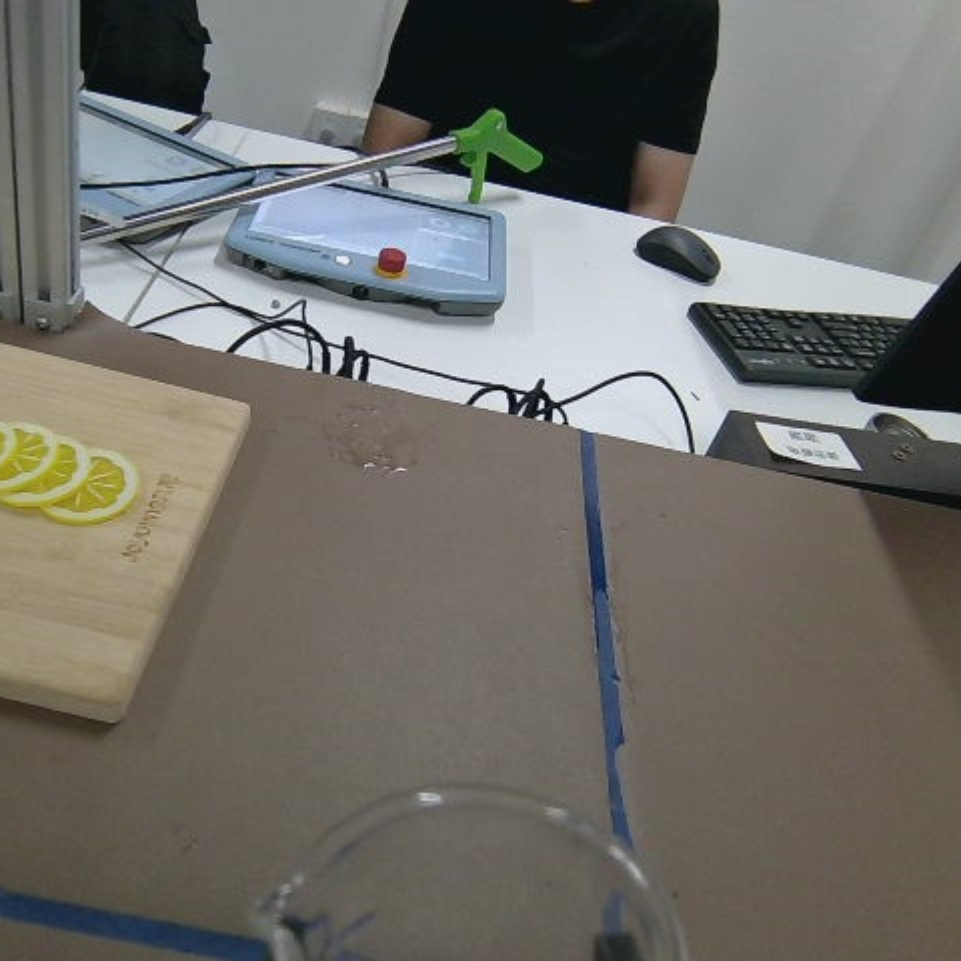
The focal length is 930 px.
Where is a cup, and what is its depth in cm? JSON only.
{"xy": [453, 871], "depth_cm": 36.8}
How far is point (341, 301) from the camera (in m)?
0.943
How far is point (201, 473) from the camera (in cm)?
53.4
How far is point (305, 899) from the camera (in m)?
0.363
